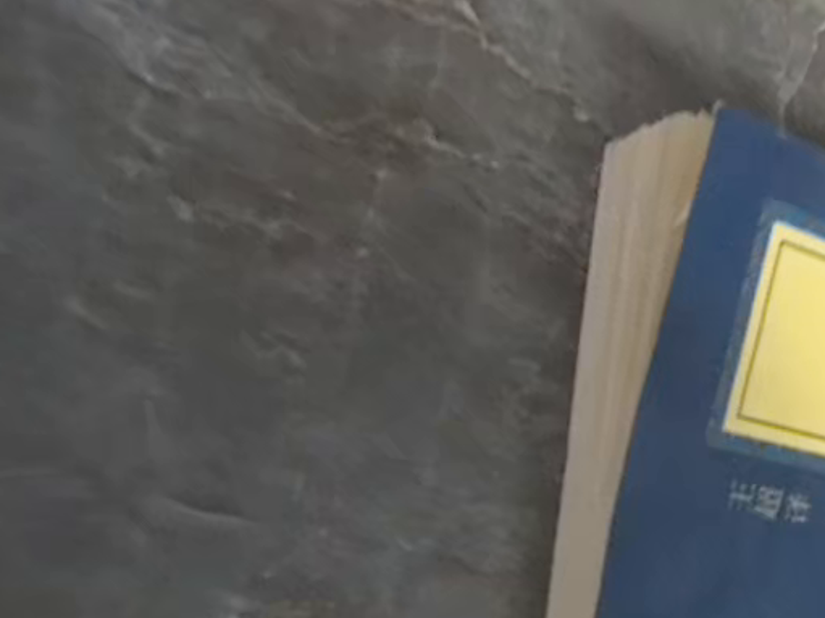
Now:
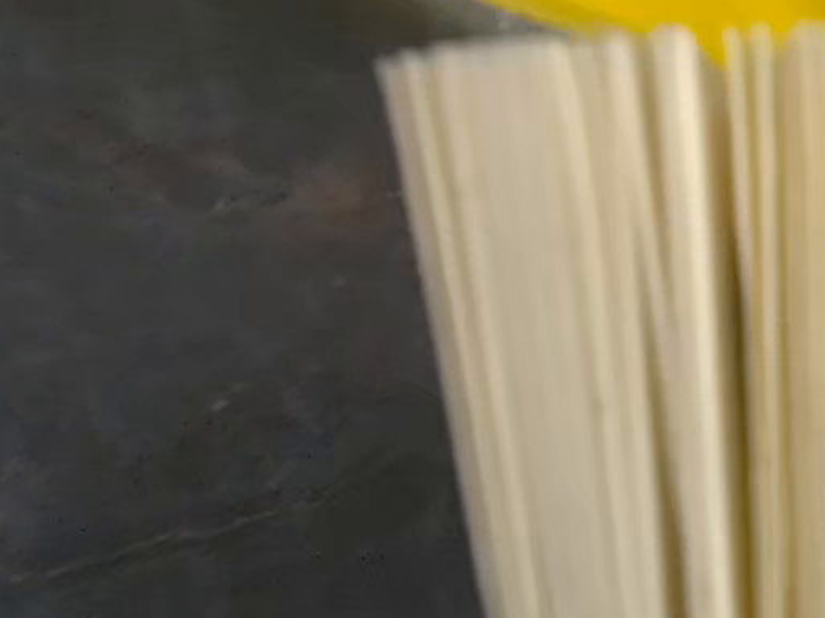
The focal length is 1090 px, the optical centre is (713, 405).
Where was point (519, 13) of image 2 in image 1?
out of view
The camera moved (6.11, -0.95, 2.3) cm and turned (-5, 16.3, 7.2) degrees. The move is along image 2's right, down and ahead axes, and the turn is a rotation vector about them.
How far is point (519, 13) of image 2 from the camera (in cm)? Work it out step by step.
In image 1: out of view, so can't triangulate
Depth by eye ≈ 25.8 cm
